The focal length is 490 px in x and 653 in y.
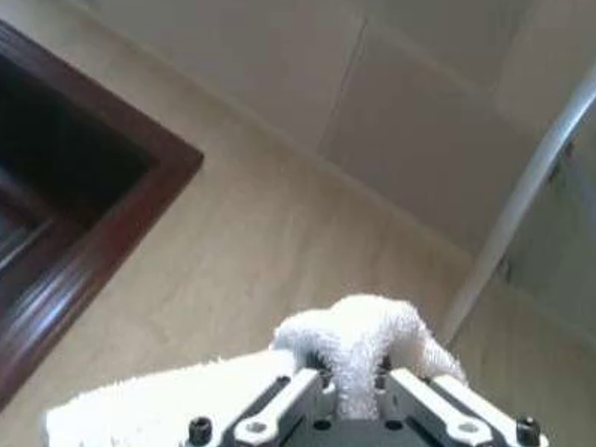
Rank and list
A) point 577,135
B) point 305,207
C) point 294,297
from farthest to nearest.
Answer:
point 305,207 > point 294,297 > point 577,135

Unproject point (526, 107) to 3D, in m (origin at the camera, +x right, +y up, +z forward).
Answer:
(0.496, 0.190, 1.036)

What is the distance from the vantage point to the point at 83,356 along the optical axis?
678 mm

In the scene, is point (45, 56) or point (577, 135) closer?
point (577, 135)

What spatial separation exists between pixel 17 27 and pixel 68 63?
179 mm

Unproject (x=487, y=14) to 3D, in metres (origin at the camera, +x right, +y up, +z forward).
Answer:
(0.397, 0.330, 0.998)

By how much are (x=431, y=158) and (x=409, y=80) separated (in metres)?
0.151

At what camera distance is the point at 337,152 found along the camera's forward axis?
1207 millimetres

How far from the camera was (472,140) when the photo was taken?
1098mm

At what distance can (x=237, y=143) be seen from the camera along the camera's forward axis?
1141 mm

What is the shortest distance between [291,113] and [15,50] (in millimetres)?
596

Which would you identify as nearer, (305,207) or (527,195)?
(527,195)

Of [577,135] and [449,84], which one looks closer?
[577,135]

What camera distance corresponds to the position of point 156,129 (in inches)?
40.65

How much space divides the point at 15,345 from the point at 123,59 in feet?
2.249

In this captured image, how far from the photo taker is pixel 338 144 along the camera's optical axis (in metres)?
1.198

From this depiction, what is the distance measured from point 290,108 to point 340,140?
0.134 m

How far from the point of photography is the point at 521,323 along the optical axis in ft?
3.603

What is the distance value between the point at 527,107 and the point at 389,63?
30.9 centimetres

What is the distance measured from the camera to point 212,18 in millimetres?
1170

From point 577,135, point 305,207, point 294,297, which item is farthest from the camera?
point 305,207

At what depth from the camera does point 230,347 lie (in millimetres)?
778

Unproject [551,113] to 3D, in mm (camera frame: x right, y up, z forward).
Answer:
(541, 177, 1012)
